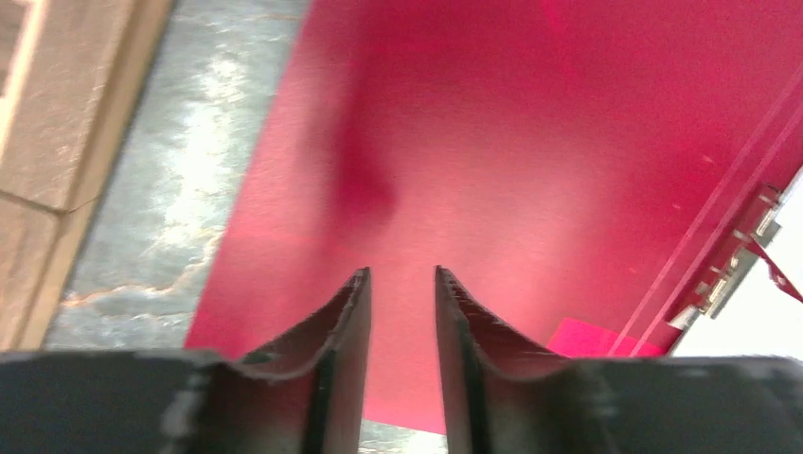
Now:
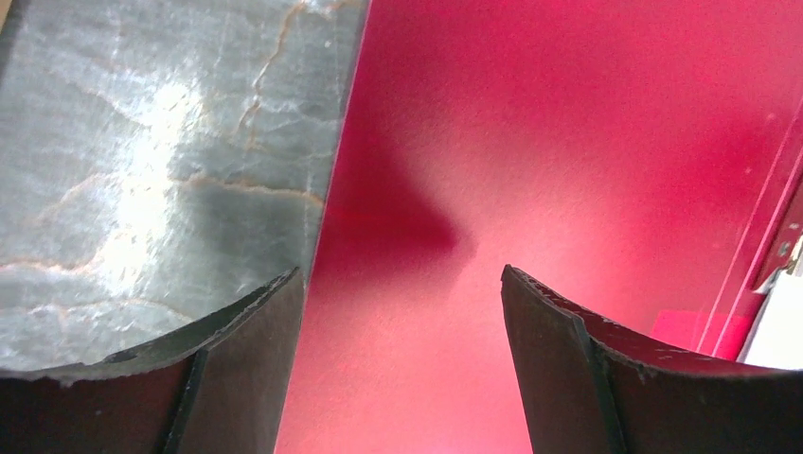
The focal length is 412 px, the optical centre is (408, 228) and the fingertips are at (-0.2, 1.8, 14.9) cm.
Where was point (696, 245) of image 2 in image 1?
[612, 266]
